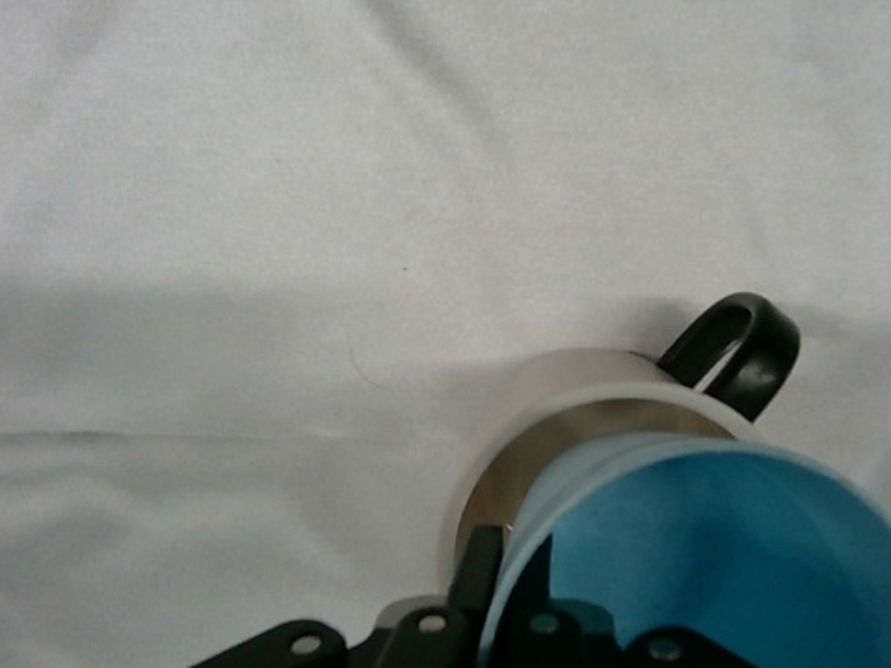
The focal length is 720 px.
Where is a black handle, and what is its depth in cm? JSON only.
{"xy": [746, 328], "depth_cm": 23.2}
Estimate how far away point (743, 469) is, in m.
0.181
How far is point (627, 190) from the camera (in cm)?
25.7
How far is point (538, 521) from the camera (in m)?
0.138
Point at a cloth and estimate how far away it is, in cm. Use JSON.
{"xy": [320, 142], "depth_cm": 25.1}
